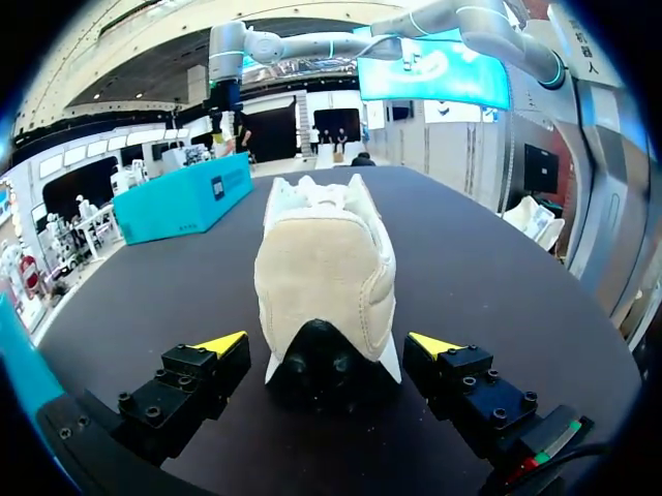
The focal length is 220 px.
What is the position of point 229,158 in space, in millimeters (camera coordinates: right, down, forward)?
(-272, -259, 514)

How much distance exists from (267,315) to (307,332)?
0.071ft

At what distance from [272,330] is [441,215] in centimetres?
40.1

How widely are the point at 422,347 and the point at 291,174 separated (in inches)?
36.31

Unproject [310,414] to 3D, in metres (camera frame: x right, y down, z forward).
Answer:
(-0.012, 0.106, 0.115)

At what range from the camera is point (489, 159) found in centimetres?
157.1

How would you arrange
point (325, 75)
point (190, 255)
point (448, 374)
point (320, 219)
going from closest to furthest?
point (448, 374) → point (320, 219) → point (190, 255) → point (325, 75)

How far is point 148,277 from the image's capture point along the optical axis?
0.271 meters

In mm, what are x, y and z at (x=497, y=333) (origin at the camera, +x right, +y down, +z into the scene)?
(154, 73, 147)

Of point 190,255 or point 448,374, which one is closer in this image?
point 448,374

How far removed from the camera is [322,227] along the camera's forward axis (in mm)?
90

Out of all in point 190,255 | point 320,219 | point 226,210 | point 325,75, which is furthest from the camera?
point 325,75

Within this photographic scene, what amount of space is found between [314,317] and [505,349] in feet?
0.560

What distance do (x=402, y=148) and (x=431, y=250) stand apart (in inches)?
248.12

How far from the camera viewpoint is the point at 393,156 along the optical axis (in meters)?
5.944

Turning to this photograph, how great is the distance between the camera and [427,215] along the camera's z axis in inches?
15.53

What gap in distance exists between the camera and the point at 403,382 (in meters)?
0.129

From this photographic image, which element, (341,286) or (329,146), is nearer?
(341,286)

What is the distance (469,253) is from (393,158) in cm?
663.9

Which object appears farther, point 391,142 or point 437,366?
point 391,142

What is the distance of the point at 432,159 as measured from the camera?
13.799 feet

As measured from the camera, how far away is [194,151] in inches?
223.63

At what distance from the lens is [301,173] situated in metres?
0.896
